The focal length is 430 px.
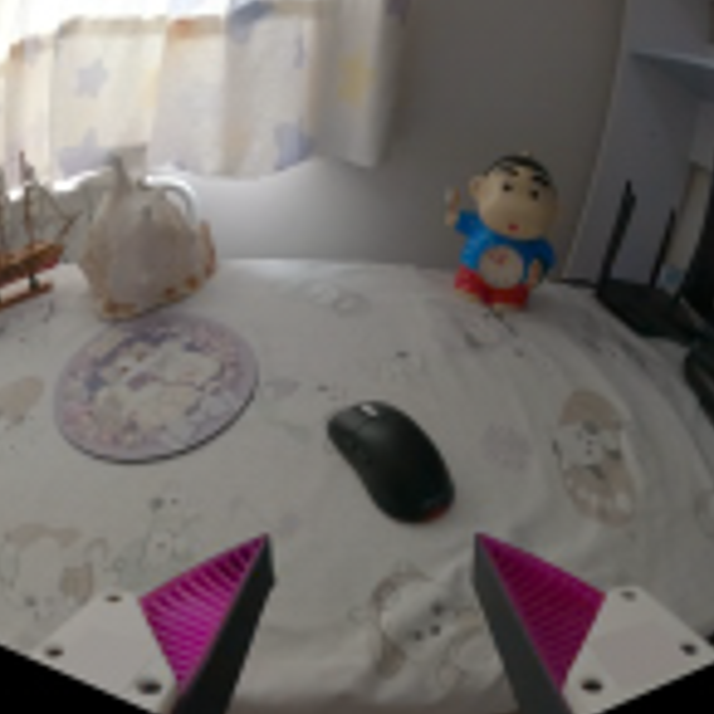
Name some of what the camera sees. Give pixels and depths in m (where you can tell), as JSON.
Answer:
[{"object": "white teapot-like jug", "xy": [139, 237], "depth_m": 0.442}, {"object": "round patterned plate", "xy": [154, 388], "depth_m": 0.386}, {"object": "small ship model", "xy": [12, 261]}, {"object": "black computer mouse", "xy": [393, 457], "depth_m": 0.319}, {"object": "cartoon figurine", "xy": [506, 237], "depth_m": 0.536}]

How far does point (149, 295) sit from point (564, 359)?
535 millimetres

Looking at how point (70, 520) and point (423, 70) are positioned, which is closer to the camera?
point (70, 520)

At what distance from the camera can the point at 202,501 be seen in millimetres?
299

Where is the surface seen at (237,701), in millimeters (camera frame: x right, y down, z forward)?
(-75, 202, 182)

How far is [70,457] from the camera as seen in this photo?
0.304 metres

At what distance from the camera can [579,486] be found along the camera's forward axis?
34.6 centimetres

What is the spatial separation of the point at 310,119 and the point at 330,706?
0.834 m

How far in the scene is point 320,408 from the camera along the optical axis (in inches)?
15.67

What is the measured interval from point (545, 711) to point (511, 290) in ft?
1.899

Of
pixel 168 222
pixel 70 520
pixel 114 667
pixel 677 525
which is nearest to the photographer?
pixel 114 667

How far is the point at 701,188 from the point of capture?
2.390 feet

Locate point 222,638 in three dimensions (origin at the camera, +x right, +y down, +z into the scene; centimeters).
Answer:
(-3.5, 7.0, 8.7)

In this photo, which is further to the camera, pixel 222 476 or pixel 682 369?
pixel 682 369

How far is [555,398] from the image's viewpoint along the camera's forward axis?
1.473 feet

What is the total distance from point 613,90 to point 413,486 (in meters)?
0.920

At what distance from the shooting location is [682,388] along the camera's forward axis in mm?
496

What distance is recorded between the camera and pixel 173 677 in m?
0.064
